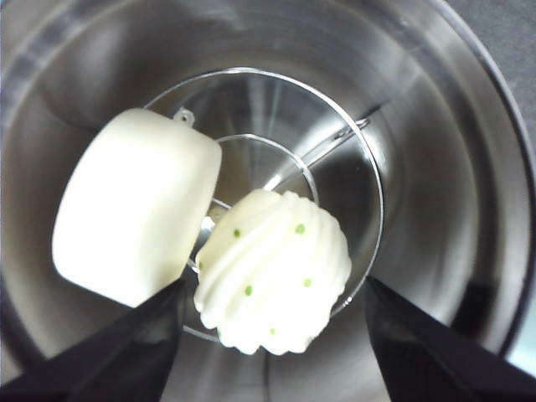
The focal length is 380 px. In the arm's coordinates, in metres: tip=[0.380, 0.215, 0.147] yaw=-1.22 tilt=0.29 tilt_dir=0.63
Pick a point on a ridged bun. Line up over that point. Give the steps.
Ridged bun: pixel (271, 268)
Going straight down, the gripper lands at: (277, 290)
Offset right in the picture ≈ -0.002 m
Offset up in the picture ≈ 0.008 m
Picture right, in the arm's axes = (cos(yaw), sin(yaw)) = (cos(-1.22), sin(-1.22)) = (0.344, -0.939)
Picture up, in the arm's axes = (-sin(yaw), cos(yaw)) = (0.939, 0.344)
Move = offset right × picture right + offset up × picture up = -0.002 × (0.344, -0.939) + 0.008 × (0.939, 0.344) = (0.007, 0.005) m
Target = tip + move = (0.380, 0.215) + (0.007, 0.005) = (0.387, 0.220) m
Distance to move = √(0.007² + 0.005²) = 0.009 m
Lined up already (within 0.02 m)? 0.009 < 0.02, so yes
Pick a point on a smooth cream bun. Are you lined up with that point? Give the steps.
Smooth cream bun: pixel (134, 204)
Going straight down, the gripper lands at: (277, 290)
Offset right in the picture ≈ -0.039 m
Offset up in the picture ≈ 0.029 m
Picture right, in the arm's axes = (cos(yaw), sin(yaw)) = (cos(-1.22), sin(-1.22)) = (0.344, -0.939)
Picture up, in the arm's axes = (-sin(yaw), cos(yaw)) = (0.939, 0.344)
Move = offset right × picture right + offset up × picture up = -0.039 × (0.344, -0.939) + 0.029 × (0.939, 0.344) = (0.014, 0.047) m
Target = tip + move = (0.380, 0.215) + (0.014, 0.047) = (0.394, 0.262) m
Distance to move = √(0.014² + 0.047²) = 0.049 m
Lined up (within 0.02 m)? 0.049 ≥ 0.02, so no
